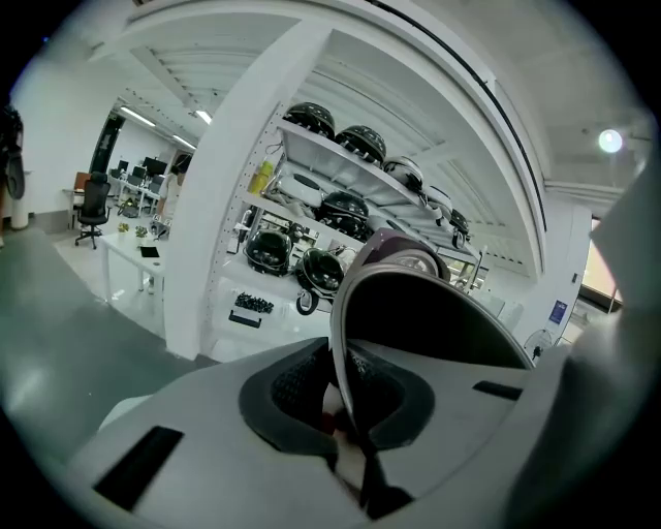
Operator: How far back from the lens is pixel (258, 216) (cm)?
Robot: 123.7 cm
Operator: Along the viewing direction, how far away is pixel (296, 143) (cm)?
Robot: 77.2 cm
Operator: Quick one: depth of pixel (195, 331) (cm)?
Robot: 74.1 cm
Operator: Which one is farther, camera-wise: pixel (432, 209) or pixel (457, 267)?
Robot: Pixel (457, 267)
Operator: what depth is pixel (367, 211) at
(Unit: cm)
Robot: 92.5 cm
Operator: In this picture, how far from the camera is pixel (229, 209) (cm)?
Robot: 68.6 cm
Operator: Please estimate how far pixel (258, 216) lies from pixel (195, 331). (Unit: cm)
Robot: 98.1 cm
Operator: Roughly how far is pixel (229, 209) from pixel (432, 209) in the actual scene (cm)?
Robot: 116.0 cm
